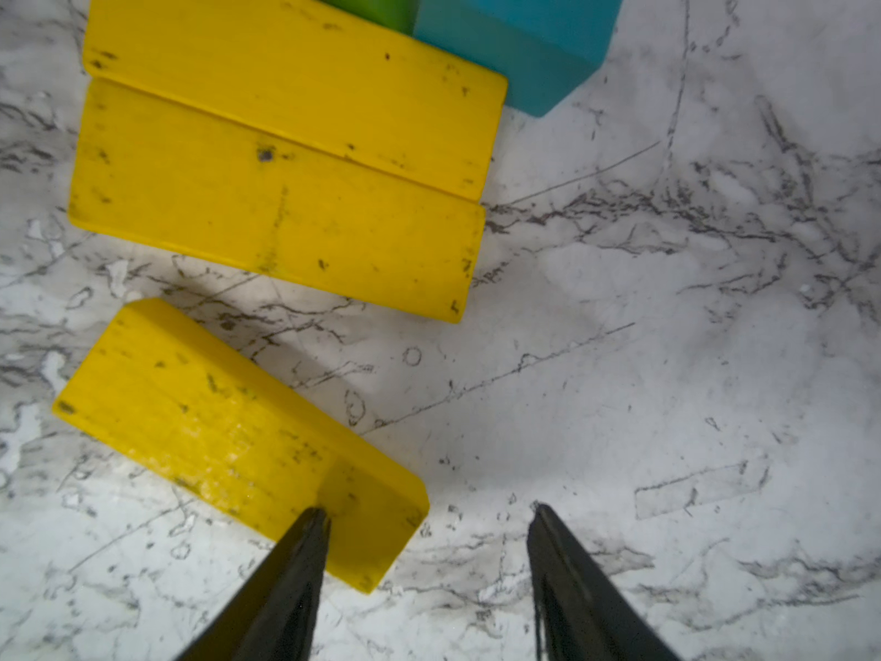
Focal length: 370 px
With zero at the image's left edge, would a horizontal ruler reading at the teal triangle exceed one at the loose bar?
yes
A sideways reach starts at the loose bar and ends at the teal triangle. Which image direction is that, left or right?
right
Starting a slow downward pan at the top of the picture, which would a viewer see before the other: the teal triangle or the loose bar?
the teal triangle
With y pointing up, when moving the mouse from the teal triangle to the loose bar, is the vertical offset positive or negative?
negative
